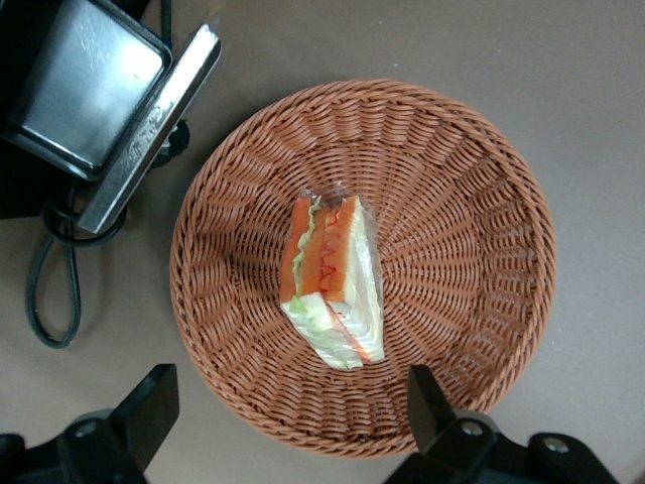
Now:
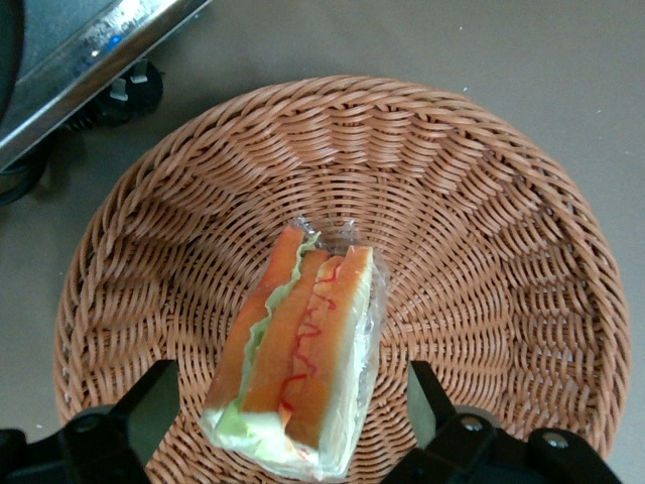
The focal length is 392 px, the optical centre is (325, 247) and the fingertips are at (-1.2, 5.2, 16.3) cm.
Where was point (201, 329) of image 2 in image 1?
[260, 285]
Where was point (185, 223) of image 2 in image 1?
[230, 216]
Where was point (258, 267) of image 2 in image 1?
[286, 232]
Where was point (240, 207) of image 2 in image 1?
[262, 195]
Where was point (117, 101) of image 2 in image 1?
[163, 148]
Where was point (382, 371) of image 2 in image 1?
[390, 280]
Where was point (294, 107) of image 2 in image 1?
[280, 119]
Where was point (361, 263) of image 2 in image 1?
[351, 207]
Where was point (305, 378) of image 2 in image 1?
[330, 274]
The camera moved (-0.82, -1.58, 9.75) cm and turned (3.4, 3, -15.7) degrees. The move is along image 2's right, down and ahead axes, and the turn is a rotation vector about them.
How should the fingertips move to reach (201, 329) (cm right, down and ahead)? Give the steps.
Same point in image 1: (260, 285)
Lens distortion: small
Corrected for the turn = (260, 285) rotated by (-3.4, -3, 15.7) degrees = (227, 287)
Parallax in y = 287 - 329 = -42 px
Pixels from centre = 287 - 247 = 40 px
Depth = (focal length * move down - pixels from centre * move ahead) / parallax = (392 * (-1.58) - 40 * 9.75) / (-42) = (-619.36 - 390) / (-42) = -1009.36 / (-42) = 24.0 cm
Right of the camera = (x - centre x) * depth / focal length = (201 - 325) * 24.0 / 392 = -7.6 cm
Down from the camera = (y - centre y) * depth / focal length = (329 - 247) * 24.0 / 392 = 5.0 cm
Offset = (right, down, depth) - fingertips = (-7.6, 5.0, 24.0) - (-1.2, 5.2, 16.3) = (-6.4, -0.2, 7.7) cm
Between the fingers? no
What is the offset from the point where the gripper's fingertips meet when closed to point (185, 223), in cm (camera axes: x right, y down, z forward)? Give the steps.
Same point in image 1: (230, 216)
Lens distortion: small
Corrected for the turn = (230, 216) rotated by (-3.4, -3, 15.7) degrees = (218, 211)
Parallax in x = 218 - 185 = 33 px
Pixels from centre = 218 - 325 = -107 px
Depth = (focal length * move right - pixels from centre * move ahead) / parallax = (392 * (-0.82) - (-107) * 9.75) / 33 = (-321.44 - (-1043.25)) / 33 = 721.81 / 33 = 21.9 cm
Right of the camera = (x - centre x) * depth / focal length = (185 - 325) * 21.9 / 392 = -7.8 cm
Down from the camera = (y - centre y) * depth / focal length = (223 - 247) * 21.9 / 392 = -1.3 cm
Offset = (right, down, depth) - fingertips = (-7.8, -1.3, 21.9) - (-1.2, 5.2, 16.3) = (-6.6, -6.5, 5.6) cm
Between the fingers? no
